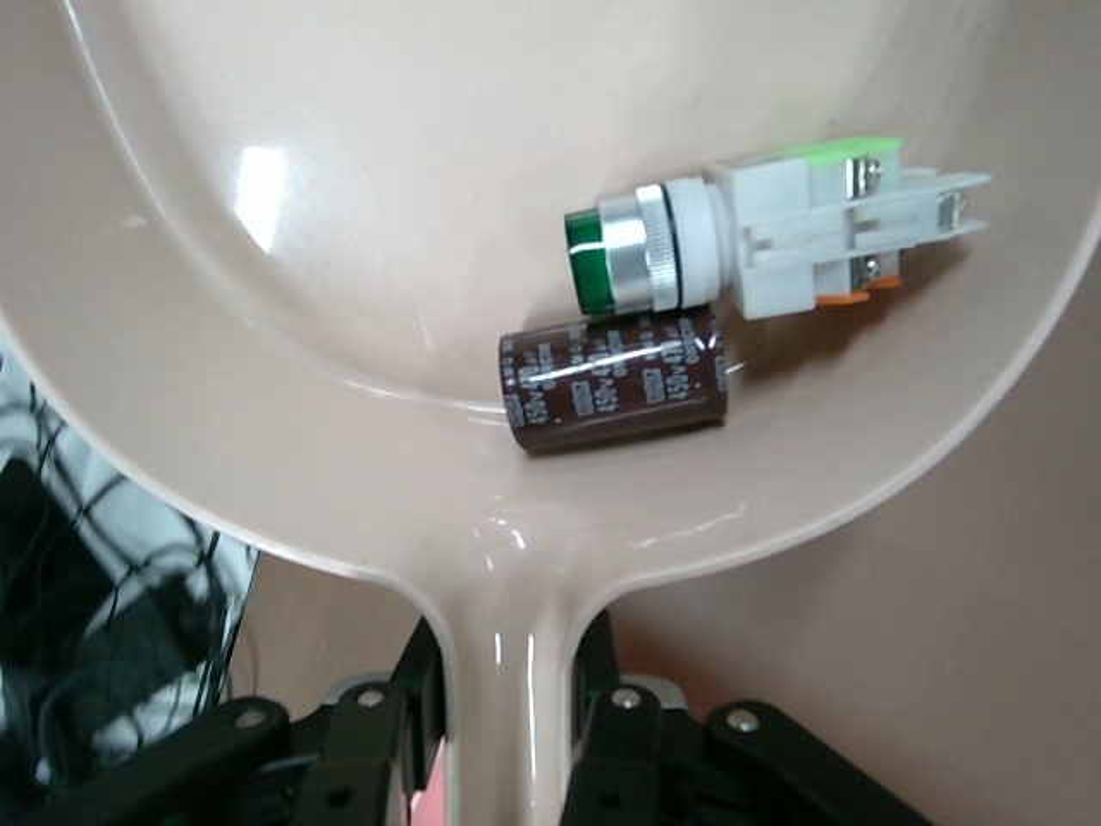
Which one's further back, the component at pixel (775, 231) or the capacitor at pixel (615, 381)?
The capacitor is further away.
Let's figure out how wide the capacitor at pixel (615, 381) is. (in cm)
I'd estimate 3.0 cm.
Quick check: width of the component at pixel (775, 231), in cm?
The component at pixel (775, 231): about 3.4 cm.
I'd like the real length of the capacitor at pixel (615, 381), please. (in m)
My estimate is 0.055 m.
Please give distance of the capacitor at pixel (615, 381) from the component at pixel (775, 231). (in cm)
I get 5.0 cm.
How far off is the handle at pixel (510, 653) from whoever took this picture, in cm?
It's about 13.4 cm away.
